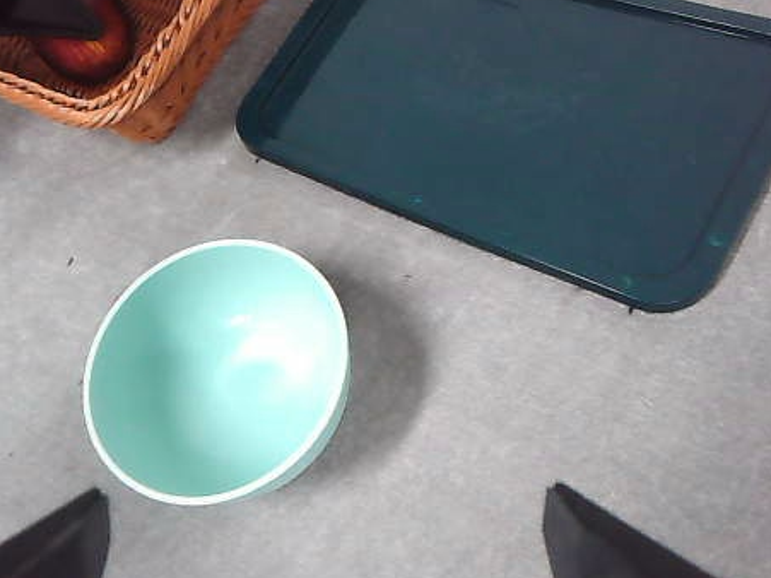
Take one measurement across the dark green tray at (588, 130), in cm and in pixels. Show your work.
Real span ~ 26.7 cm
Opposite edges: (311, 8), (762, 184)
Span in pixels = sqrt((762 - 311)**2 + (184 - 8)**2) = 484 px
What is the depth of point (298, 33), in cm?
46.0
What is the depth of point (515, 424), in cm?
33.7
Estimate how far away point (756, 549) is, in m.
0.293
